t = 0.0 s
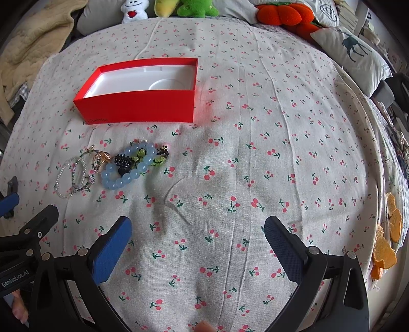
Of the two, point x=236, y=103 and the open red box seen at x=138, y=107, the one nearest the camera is the open red box seen at x=138, y=107.
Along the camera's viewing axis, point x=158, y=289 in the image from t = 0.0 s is 0.120 meters out.
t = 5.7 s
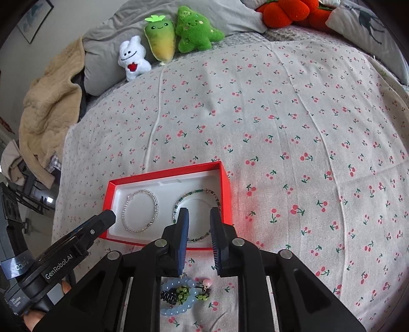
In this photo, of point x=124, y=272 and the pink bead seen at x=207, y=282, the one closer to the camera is point x=124, y=272.
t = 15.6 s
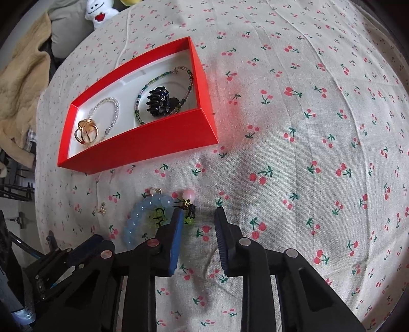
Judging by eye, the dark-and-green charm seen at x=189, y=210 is 0.129 meters from the camera.
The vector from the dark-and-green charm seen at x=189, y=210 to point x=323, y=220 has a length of 0.115 meters.
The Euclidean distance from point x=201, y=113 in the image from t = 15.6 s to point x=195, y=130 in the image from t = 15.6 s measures 0.021 meters.
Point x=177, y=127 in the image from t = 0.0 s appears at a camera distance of 0.204 meters.
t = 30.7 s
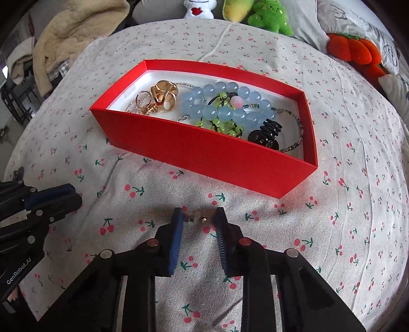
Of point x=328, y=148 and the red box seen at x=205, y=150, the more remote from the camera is point x=328, y=148.
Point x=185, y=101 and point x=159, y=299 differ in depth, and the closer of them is point x=159, y=299.
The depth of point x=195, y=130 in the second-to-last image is 0.109 meters.
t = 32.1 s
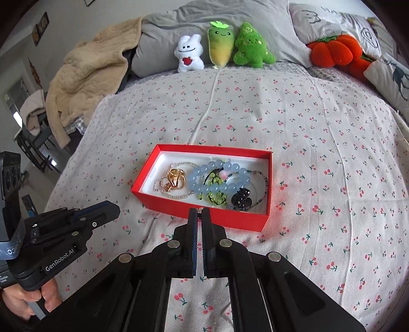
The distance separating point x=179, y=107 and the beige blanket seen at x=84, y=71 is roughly 0.818 meters.
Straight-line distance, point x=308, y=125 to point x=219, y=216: 0.278 meters.
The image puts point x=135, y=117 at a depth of 0.446 meters.
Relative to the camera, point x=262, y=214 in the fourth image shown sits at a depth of 0.117 meters.
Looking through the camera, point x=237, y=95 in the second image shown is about 0.272 meters away.
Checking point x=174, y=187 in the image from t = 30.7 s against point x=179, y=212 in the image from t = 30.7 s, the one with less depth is point x=179, y=212 in the image from t = 30.7 s.
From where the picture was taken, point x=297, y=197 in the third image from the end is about 0.107 meters away.
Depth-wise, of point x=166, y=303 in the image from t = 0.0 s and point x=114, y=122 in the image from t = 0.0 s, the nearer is point x=166, y=303 in the image from t = 0.0 s.
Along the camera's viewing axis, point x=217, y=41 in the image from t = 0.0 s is 0.305 meters out.
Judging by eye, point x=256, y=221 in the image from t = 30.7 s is 0.115 meters from the camera.
